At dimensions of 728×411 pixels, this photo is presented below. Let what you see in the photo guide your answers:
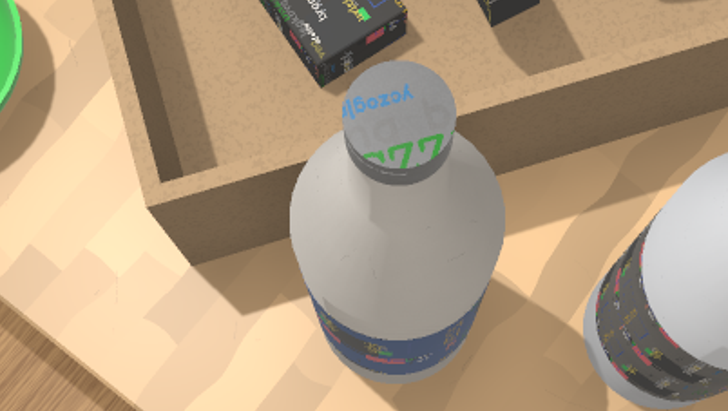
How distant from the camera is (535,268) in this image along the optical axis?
0.62 metres

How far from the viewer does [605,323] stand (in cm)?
54.9

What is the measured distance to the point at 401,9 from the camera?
0.62 m

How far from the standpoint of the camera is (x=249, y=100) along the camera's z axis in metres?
0.64
